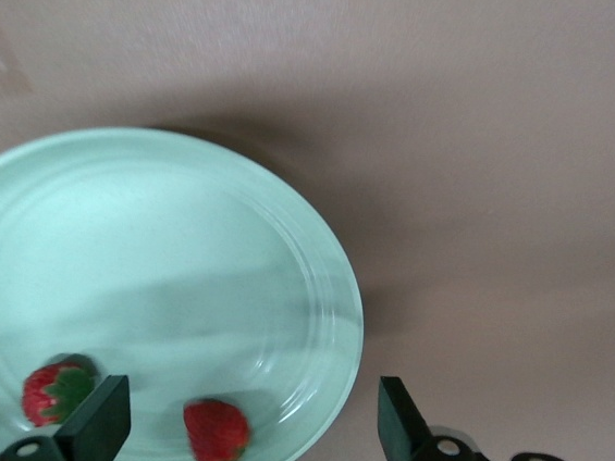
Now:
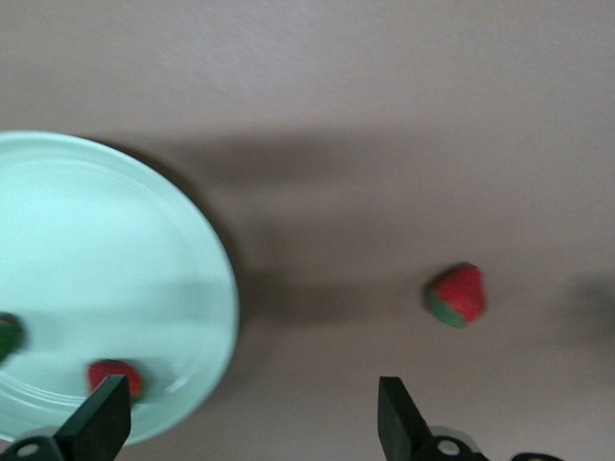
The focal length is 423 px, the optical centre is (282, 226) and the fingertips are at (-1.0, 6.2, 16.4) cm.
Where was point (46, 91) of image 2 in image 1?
[93, 73]
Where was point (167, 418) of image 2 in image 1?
out of view
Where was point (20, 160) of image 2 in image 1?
[72, 167]
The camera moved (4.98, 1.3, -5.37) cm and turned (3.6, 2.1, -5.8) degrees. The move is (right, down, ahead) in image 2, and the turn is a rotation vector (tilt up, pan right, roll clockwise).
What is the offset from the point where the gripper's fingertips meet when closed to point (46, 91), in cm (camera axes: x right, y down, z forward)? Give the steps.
In image 1: (93, 73)
Lens distortion: small
Corrected for the turn = (93, 73) rotated by (-3.6, -2.1, 5.8) degrees = (94, 81)
Disparity in x = 94 − 46 = 48 px
Pixels from centre = 94 − 282 = -188 px
Depth = (focal length × move right − pixels from centre × move ahead) ÷ disparity = (423 × 4.98 − (-188) × (-5.37)) ÷ 48 = (2106.54 − 1009.56) ÷ 48 = 1096.98 ÷ 48 = 22.9 cm
Right of the camera ≈ -12.9 cm
Down from the camera ≈ -7.4 cm
From the fingertips = (right, down, depth) − fingertips = (-12.9, -7.4, 22.9) − (-1.0, 6.2, 16.4) = (-11.9, -13.6, 6.5) cm
Between the fingers? no
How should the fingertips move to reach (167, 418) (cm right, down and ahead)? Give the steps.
In image 1: out of view, so can't triangulate
Depth ≈ 26.2 cm
Right of the camera = (x − centre x) × depth ÷ focal length = (167 − 282) × 26.2 ÷ 423 = -7.1 cm
Down from the camera = (y − centre y) × depth ÷ focal length = (418 − 226) × 26.2 ÷ 423 = 11.9 cm
From the fingertips = (right, down, depth) − fingertips = (-7.1, 11.9, 26.2) − (-1.0, 6.2, 16.4) = (-6.1, 5.7, 9.8) cm
Between the fingers? no
